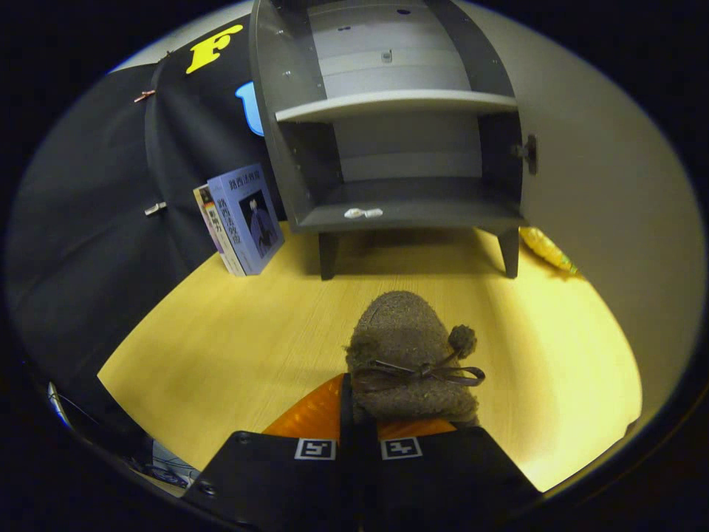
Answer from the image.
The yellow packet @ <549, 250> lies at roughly 13.1 in from the camera.
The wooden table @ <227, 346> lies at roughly 13.2 in from the camera.
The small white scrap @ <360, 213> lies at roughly 13.9 in from the camera.
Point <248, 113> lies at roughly 22.3 in from the camera.
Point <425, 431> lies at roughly 2.9 in from the camera.
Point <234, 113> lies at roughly 22.7 in from the camera.
